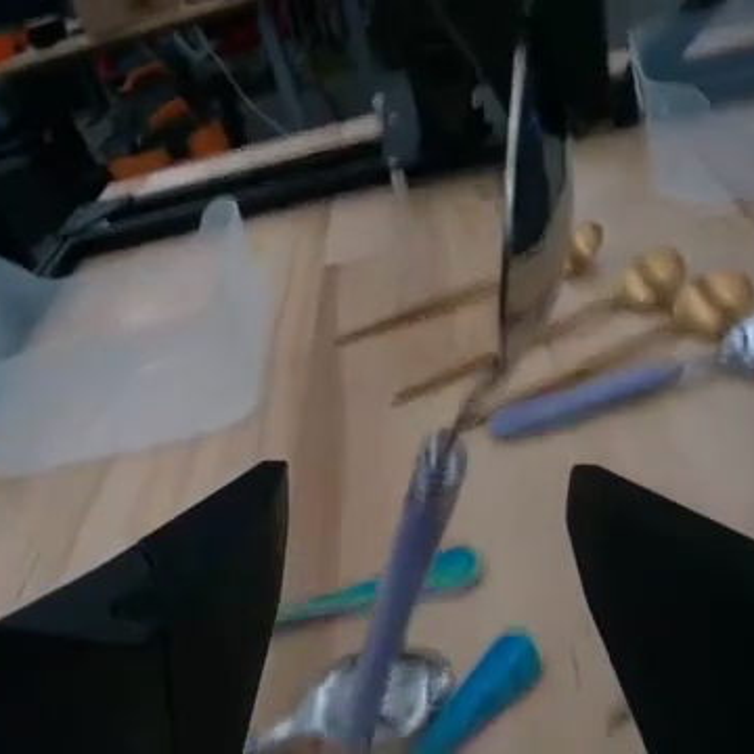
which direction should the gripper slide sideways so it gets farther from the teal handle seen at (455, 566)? left
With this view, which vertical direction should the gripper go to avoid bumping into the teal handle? up
